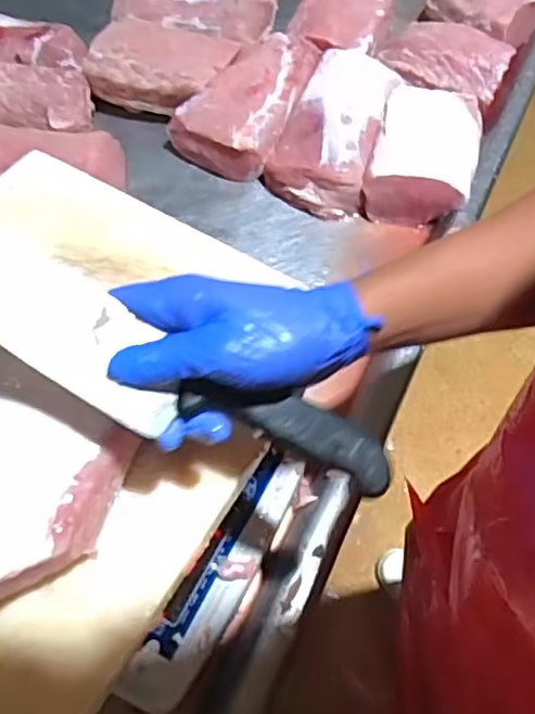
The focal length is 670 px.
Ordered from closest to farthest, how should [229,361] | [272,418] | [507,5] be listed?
[229,361], [272,418], [507,5]

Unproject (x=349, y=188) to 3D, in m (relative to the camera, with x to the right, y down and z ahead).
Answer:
(0.093, -0.191, 0.735)

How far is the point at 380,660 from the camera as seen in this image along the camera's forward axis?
50.56 inches

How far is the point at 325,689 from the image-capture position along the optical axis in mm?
1277

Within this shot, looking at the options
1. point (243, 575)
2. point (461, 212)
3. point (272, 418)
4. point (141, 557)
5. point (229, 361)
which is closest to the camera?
point (229, 361)

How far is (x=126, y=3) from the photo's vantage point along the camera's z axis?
859mm

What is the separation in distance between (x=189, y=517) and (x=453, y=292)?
21.0cm

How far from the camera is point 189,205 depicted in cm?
78.3

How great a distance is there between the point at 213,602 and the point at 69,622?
138 mm

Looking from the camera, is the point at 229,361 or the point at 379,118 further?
the point at 379,118

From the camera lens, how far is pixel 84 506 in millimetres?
396

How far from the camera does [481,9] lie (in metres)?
0.845

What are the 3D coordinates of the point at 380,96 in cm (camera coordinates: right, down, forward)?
(13.7, -31.9, 77.7)

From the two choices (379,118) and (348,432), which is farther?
(379,118)

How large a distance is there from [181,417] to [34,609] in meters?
0.142

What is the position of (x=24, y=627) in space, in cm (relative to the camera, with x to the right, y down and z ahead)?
(-13.1, 14.5, 41.3)

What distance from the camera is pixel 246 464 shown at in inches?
17.60

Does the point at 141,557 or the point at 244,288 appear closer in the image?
the point at 244,288

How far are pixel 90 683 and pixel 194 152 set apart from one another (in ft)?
1.853

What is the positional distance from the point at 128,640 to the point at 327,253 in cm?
45.1

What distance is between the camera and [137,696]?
50.0 cm

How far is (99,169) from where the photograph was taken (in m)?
0.749

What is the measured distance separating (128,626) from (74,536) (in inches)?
2.44
